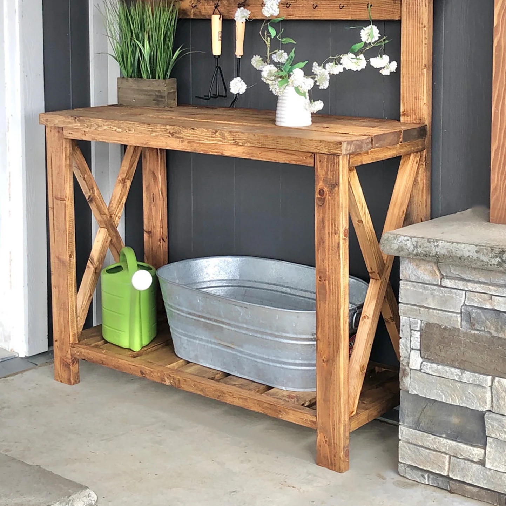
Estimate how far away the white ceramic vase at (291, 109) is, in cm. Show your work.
Endpoints: (290, 86), (290, 127)
Physical span ≈ 13.1 cm
Span in pixels = 127 - 86 = 41 px
Focal length ≈ 880 px
Distance from the camera = focal length × physical span / span in pixels = 880 × 13.1 / 41 = 281.2 cm
